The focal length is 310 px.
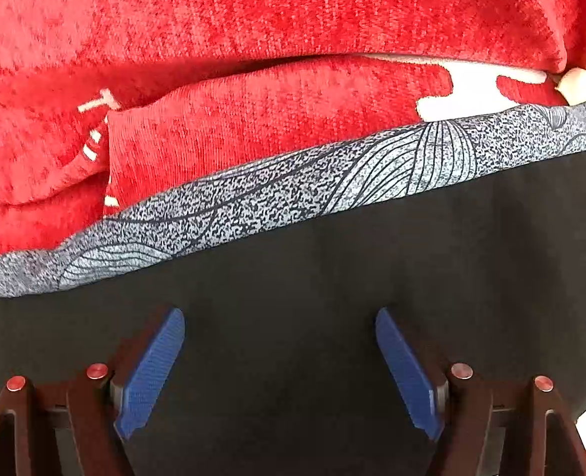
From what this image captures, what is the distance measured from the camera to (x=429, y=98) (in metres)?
0.161

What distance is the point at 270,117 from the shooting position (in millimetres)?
163

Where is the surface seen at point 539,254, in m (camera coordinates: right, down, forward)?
(0.138, 0.011, 0.132)

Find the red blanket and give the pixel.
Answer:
[227, 10]

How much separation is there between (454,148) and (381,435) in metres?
0.148

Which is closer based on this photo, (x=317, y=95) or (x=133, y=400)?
(x=133, y=400)

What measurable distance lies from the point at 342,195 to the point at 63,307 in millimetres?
183

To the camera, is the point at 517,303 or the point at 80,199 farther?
the point at 80,199

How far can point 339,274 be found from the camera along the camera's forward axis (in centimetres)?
14.3

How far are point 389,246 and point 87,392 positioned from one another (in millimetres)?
136

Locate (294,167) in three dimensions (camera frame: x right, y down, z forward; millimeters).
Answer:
(1, -35, 150)

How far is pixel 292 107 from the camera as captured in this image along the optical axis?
0.162 m

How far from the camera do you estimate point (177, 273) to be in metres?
0.153

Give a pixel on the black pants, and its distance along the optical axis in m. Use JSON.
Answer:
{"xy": [326, 285], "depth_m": 0.142}

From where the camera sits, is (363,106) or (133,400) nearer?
(133,400)

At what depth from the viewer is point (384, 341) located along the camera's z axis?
0.115 metres

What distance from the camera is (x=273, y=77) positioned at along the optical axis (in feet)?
0.515

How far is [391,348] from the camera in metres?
0.107

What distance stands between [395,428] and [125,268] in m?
0.161
